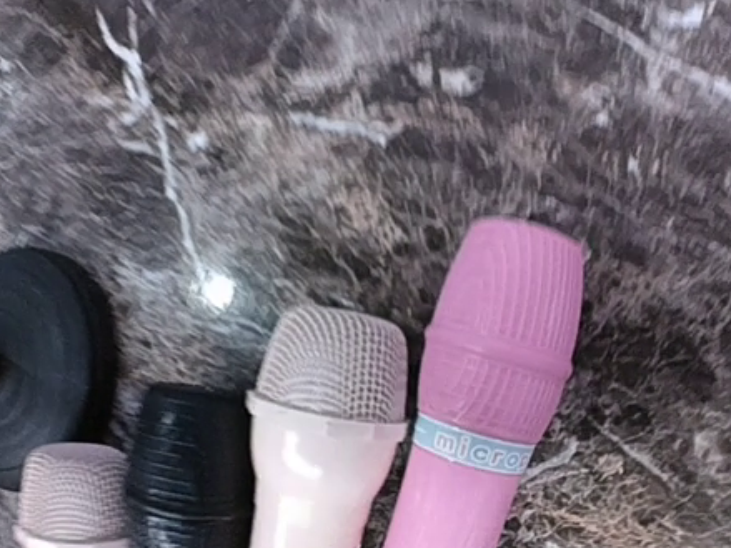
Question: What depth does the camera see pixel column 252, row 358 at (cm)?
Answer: Pixel column 252, row 358 sits about 20.6 centimetres away.

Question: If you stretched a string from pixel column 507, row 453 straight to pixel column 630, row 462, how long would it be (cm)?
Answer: Around 5.9 centimetres, point to point.

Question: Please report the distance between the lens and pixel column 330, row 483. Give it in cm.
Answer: Maybe 15.1 centimetres.

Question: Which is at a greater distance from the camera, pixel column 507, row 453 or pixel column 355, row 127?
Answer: The more distant is pixel column 355, row 127.

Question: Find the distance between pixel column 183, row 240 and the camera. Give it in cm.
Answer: Looks like 22.1 centimetres.

